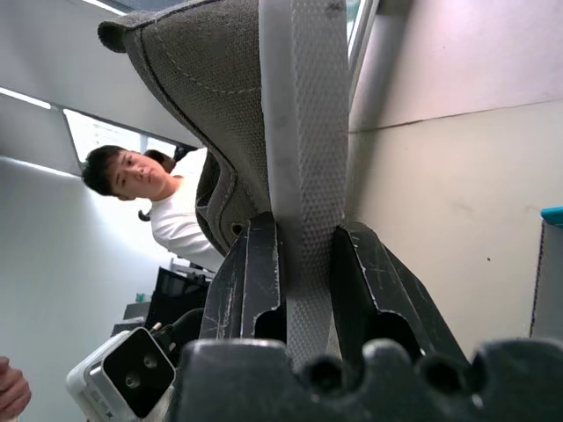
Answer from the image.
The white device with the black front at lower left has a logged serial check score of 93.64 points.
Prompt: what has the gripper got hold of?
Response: a grey shoe with a pale sole

Prompt: Give the depth of the spot at [415, 322] relative to the camera. Measure in inches. Format: JSON
Response: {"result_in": 2.5}

Prompt: distance from camera to the person near [142, 185] (inches)? Format: JSON
Response: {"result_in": 41.5}

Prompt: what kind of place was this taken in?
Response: It looks like an indoor room with pale walls and bright strip lights overhead.

Prompt: Let me know the depth of the spot at [264, 110]. Measure in inches. Format: JSON
Response: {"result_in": 3.2}

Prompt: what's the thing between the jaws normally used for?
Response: It's worn on the foot for walking.

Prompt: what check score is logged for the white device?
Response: 93.64 points

